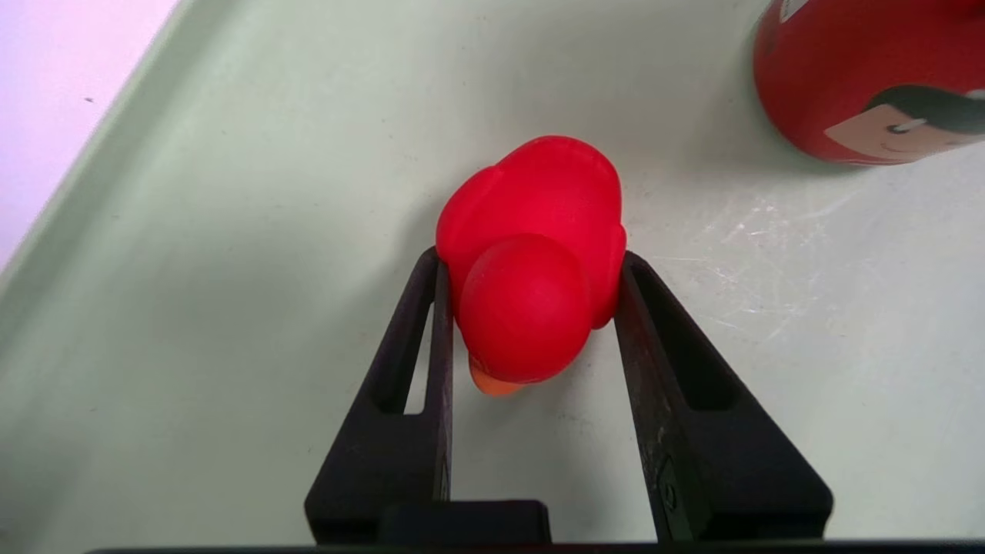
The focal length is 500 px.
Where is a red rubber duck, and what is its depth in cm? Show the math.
Pixel: (532, 233)
Endpoints: (451, 284), (626, 239)
Size in pixels = √((626 − 451)² + (284 − 239)²) = 181 px
True size ≈ 4.5 cm
Distance from the camera = focal length × true size / size in pixels = 500 × 4.5 / 181 = 12.4 cm
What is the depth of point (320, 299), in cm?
13.7
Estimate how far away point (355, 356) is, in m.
0.14
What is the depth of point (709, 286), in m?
0.13
